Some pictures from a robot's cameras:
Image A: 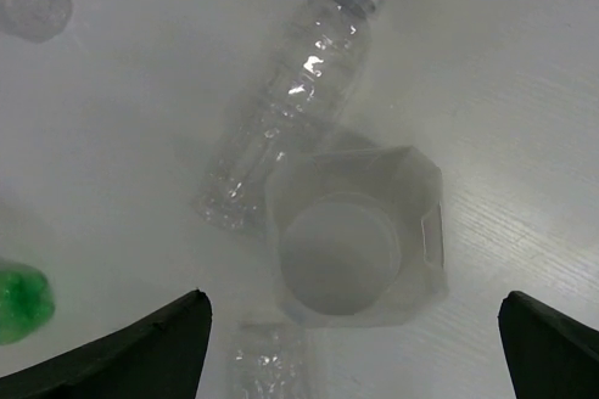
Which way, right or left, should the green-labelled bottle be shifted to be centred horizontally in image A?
right
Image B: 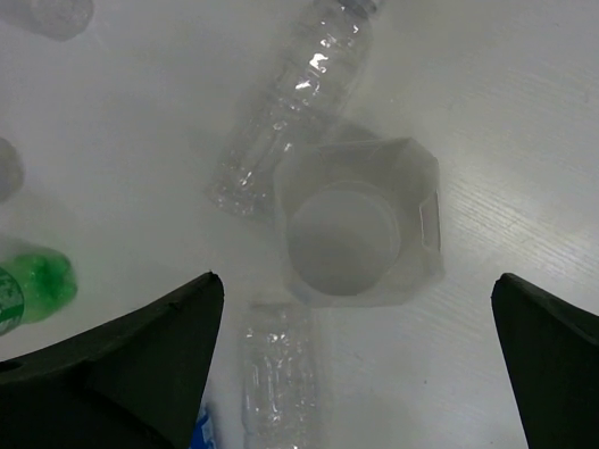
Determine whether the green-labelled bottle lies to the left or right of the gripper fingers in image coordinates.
left
